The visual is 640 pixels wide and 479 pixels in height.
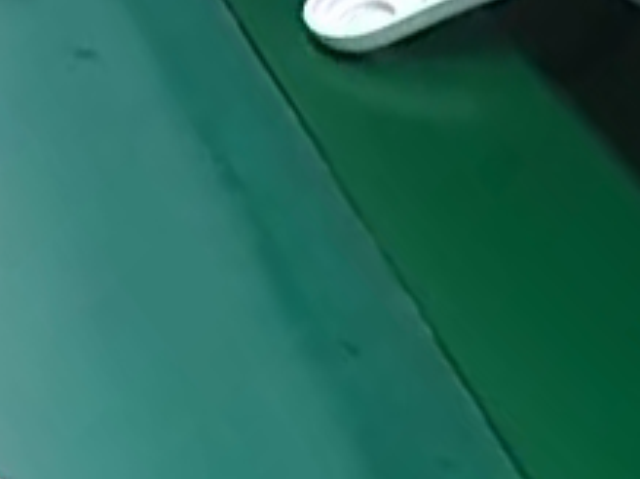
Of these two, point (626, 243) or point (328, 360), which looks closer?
point (328, 360)

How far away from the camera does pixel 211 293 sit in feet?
1.977

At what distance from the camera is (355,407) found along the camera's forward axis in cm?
52.6

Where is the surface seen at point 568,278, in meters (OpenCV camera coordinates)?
(0.101, 0.016, 0.662)

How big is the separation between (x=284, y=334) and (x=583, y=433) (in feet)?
0.369

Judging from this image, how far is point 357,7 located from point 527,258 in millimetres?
194

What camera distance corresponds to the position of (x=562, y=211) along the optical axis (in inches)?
27.10

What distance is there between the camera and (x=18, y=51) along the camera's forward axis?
2.521 feet

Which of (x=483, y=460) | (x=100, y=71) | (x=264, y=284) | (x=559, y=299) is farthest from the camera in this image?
(x=100, y=71)

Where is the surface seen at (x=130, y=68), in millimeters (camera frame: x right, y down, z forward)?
(-85, -77, 738)

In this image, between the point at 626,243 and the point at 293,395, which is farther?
the point at 626,243

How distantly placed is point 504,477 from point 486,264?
7.54 inches

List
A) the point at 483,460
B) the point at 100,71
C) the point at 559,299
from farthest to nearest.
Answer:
1. the point at 100,71
2. the point at 559,299
3. the point at 483,460

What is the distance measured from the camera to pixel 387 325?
0.549m

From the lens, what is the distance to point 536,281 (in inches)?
26.35

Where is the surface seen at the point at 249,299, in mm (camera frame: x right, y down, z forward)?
(-25, 22, 591)

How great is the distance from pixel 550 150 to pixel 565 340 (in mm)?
111

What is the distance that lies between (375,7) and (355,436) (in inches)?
13.65

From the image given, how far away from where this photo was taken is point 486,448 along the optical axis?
512mm

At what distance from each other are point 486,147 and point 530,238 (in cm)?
6.7

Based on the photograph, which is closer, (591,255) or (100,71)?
(591,255)

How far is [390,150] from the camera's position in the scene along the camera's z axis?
73.8 cm

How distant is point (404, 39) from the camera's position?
0.809 metres
